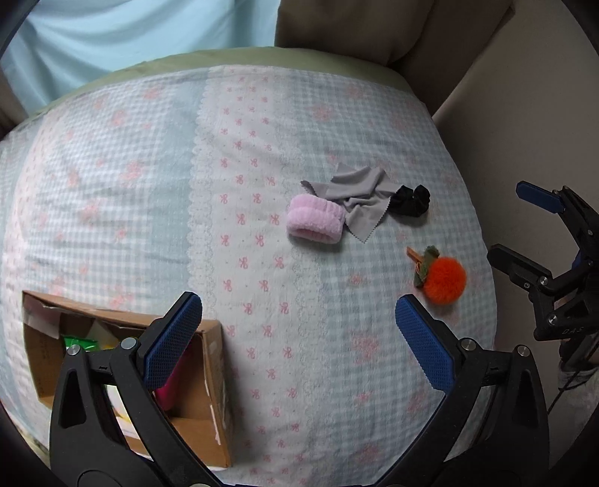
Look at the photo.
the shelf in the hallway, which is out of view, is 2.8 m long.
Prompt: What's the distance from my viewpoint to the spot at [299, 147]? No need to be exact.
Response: 360 mm

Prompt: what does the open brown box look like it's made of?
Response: it looks like it's made of cardboard.

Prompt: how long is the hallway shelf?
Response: the hallway shelf is 2.8 m long.

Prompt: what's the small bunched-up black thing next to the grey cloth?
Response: a black scrunchie

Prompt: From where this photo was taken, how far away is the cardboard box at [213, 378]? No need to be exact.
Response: 171 mm

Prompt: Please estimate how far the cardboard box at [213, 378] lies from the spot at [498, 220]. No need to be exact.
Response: 690 mm

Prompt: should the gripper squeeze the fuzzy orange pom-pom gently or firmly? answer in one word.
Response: gently

